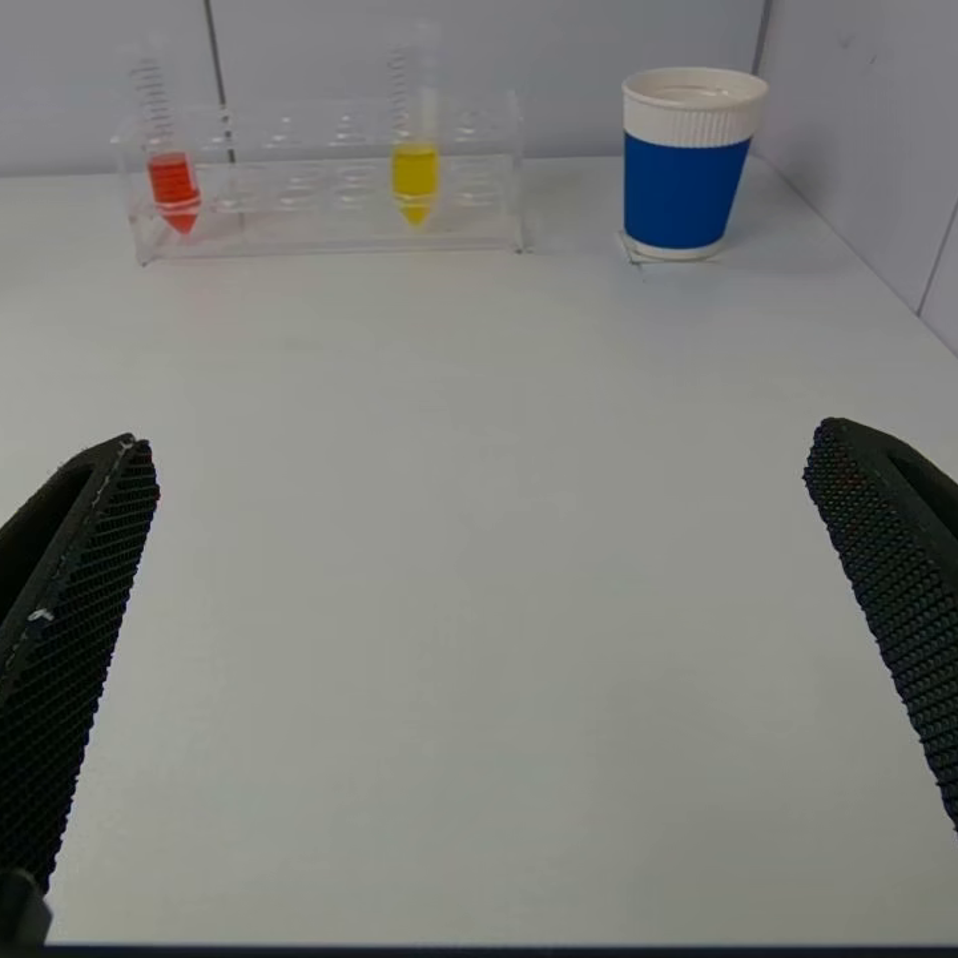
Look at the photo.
1 in wide hole, the blue paper cup pass or not
No.
Tell me the actual length of the blue paper cup. Use inches. Roughly is fine. Use a full sentence.
The real-world length of the blue paper cup comes to approximately 4 in.
Depth reading at the blue paper cup, in inches? Roughly is fine. Use a full sentence.
Relative to the camera, the blue paper cup sits at a depth of 17 in.
